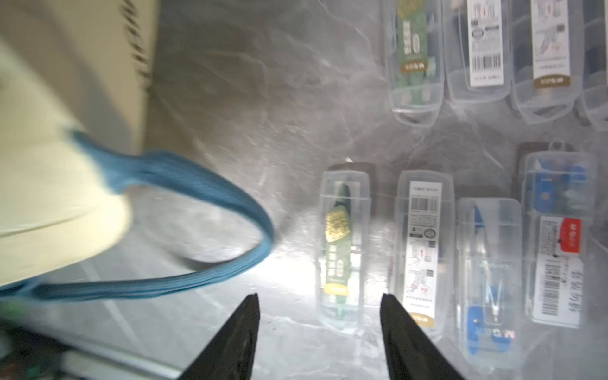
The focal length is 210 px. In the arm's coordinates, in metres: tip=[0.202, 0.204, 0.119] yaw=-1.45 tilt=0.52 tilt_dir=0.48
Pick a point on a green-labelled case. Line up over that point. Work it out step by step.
Green-labelled case: pixel (342, 250)
Where the gripper would land: (337, 245)
Gap right in the image ~ 0.005 m
Gap up in the image ~ -0.004 m
Image right, in the arm's axes = (cos(yaw), sin(yaw)) = (cos(-1.45), sin(-1.45)) = (0.121, -0.993)
Image up, in the arm's axes = (-sin(yaw), cos(yaw)) = (0.993, 0.121)
Move = gap right * image right + gap up * image up = 0.005 * (0.121, -0.993) + (-0.004) * (0.993, 0.121) = (-0.003, -0.005) m
New position = tip + move = (0.202, 0.204) + (-0.003, -0.005) = (0.199, 0.199) m
Length of the move = sqrt((-0.003)**2 + (-0.005)**2) = 0.006 m
Already lined up (within 0.02 m)? 0.006 < 0.02, so yes
